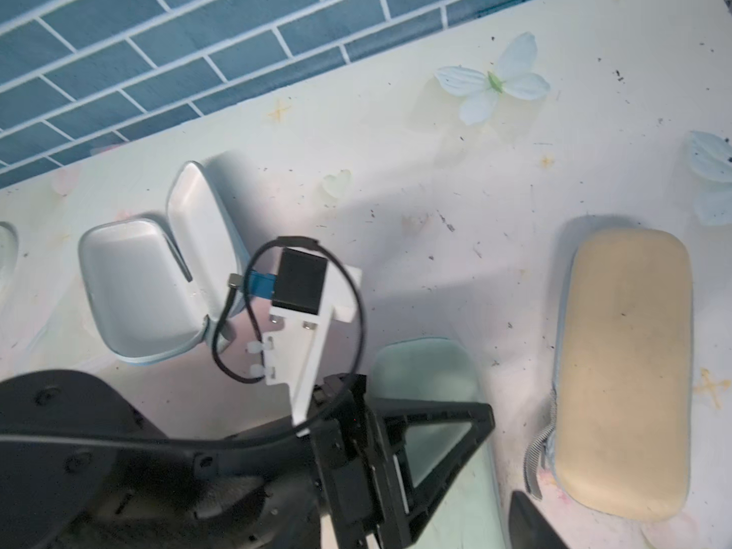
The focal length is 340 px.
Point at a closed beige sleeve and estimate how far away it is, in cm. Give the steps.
Location: (624, 365)
Edges: (599, 511), (661, 231)
Apparent size = √((661 - 599)² + (511 - 231)²) = 287 px
Physical size ≈ 17.6 cm
Distance from the camera = focal length · physical size / apparent size = 340 · 17.6 / 287 = 20.9 cm
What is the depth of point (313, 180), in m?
0.384
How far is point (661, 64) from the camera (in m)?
0.316
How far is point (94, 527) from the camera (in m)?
0.121
